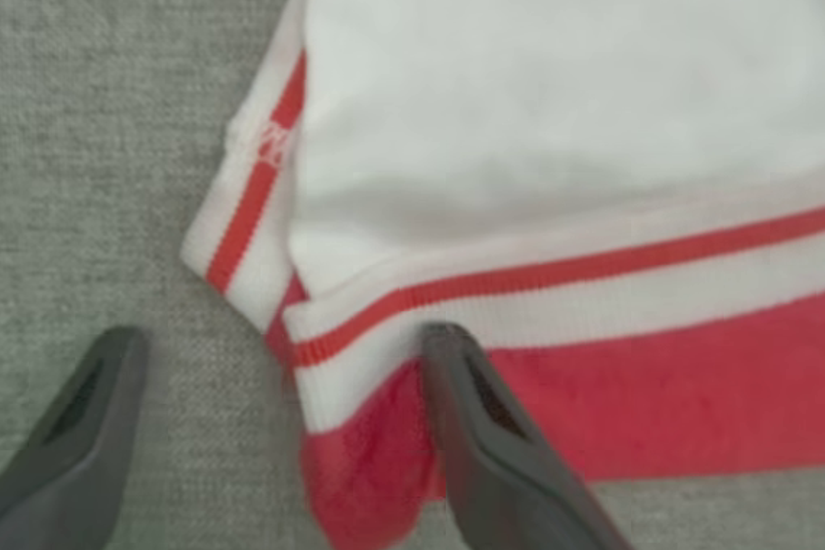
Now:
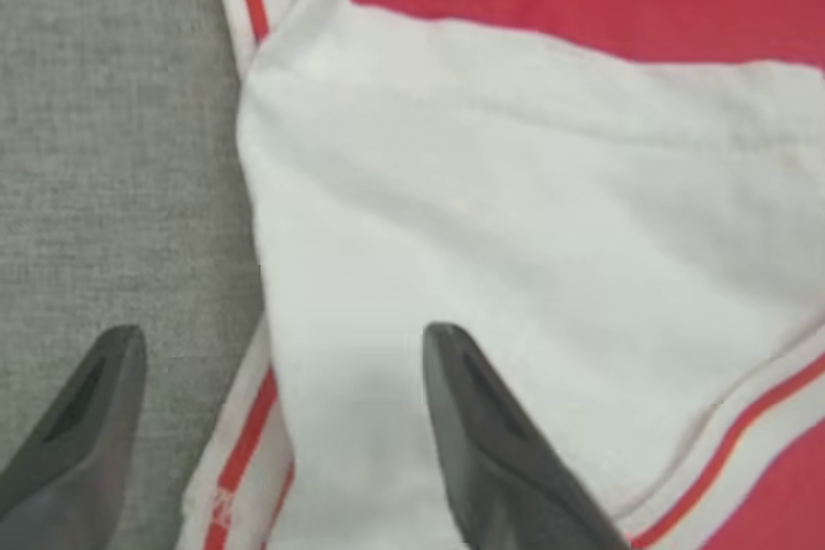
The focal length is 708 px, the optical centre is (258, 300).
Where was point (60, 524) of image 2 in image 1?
on the gripper
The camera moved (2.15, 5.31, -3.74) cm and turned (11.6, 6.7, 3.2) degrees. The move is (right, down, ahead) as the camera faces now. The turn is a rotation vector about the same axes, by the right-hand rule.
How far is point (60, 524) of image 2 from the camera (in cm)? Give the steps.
In image 1: it moves with the camera, so can't triangulate
Estimated depth ≈ 7.4 cm
